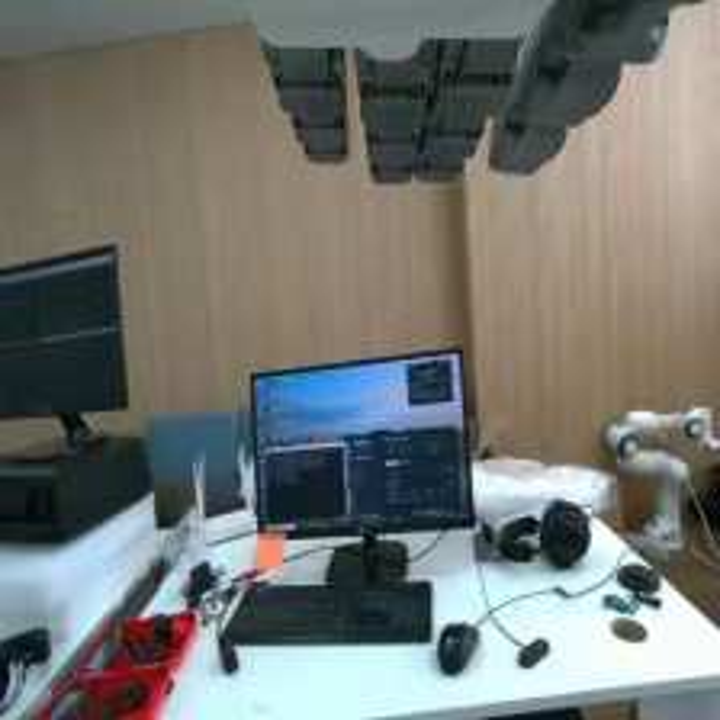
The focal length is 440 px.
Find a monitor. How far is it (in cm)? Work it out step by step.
Pixel: (368, 448)
Edges: (256, 455), (467, 438)
Span in pixels = √((467 − 256)² + (455 − 438)²) = 212 px
Actual span ≈ 52.2 cm
Distance from the camera = focal length × actual span / span in pixels = 440 × 52.2 / 212 = 108.3 cm
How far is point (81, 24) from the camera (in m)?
2.424
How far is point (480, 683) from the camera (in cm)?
73.7
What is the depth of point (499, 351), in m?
2.486
